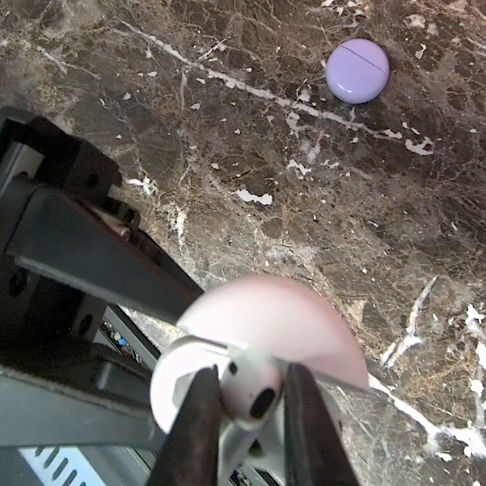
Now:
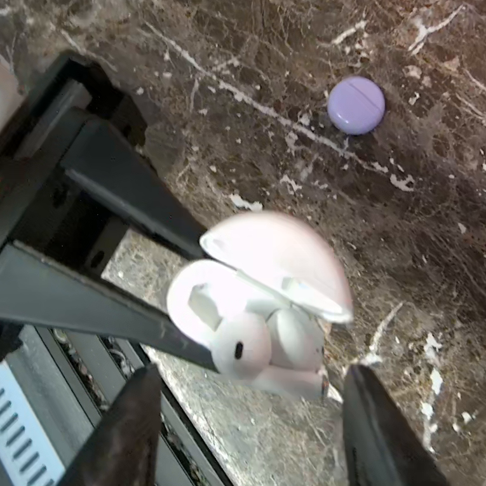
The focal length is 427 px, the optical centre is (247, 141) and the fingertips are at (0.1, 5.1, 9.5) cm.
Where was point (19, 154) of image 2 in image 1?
out of view
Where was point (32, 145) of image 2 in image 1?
out of view
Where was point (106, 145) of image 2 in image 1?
[60, 216]
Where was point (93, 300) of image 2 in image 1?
[66, 407]
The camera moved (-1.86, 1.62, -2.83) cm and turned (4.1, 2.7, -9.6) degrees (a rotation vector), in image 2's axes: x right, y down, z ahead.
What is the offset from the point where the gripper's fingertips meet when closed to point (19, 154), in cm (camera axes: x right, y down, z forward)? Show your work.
In image 1: out of view, so can't triangulate
Depth by eye ≈ 14.7 cm
Right of the camera = (x - centre x) · depth / focal length = (19 - 247) · 14.7 / 427 = -7.8 cm
Down from the camera = (y - centre y) · depth / focal length = (154 - 141) · 14.7 / 427 = 0.4 cm
Offset = (right, down, depth) - fingertips = (-7.8, 0.4, 14.7) - (0.1, 5.1, 9.5) = (-7.9, -4.7, 5.2) cm
Between the fingers? no
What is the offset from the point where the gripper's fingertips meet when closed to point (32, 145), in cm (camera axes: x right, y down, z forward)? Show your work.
In image 1: out of view, so can't triangulate
Depth by eye ≈ 14.9 cm
Right of the camera = (x - centre x) · depth / focal length = (32 - 247) · 14.9 / 427 = -7.5 cm
Down from the camera = (y - centre y) · depth / focal length = (145 - 141) · 14.9 / 427 = 0.1 cm
Offset = (right, down, depth) - fingertips = (-7.5, 0.1, 14.9) - (0.1, 5.1, 9.5) = (-7.6, -5.0, 5.4) cm
Between the fingers? no
